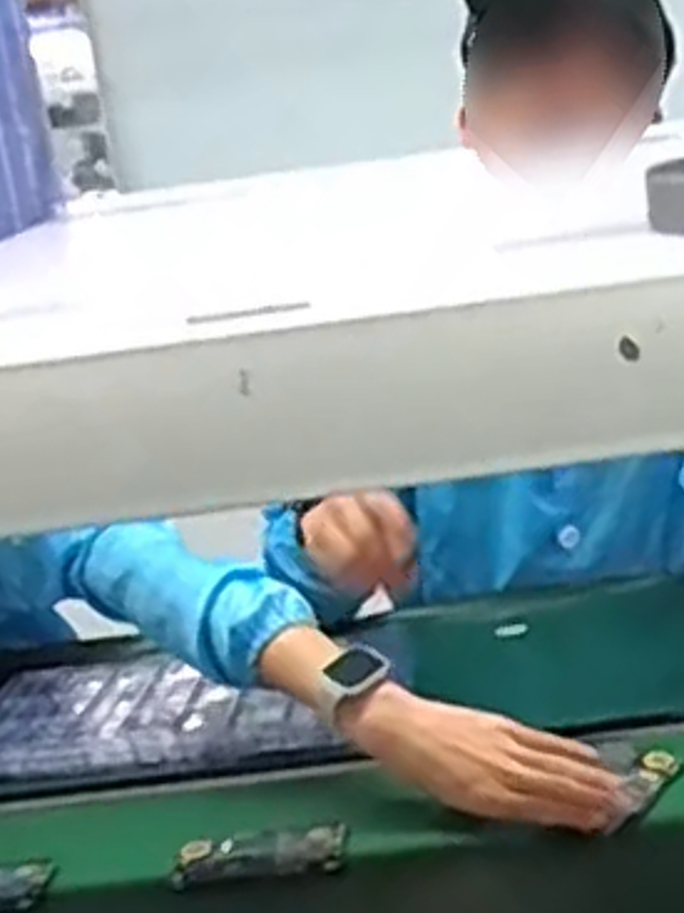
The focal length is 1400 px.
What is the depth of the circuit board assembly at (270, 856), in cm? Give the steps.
Edges: (171, 870), (347, 848)
Real span ≈ 13.3 cm
Span in pixels = √((347 - 171)² + (870 - 848)²) = 177 px
Depth = focal length · real span / span in pixels = 1400 · 13.3 / 177 = 105.2 cm
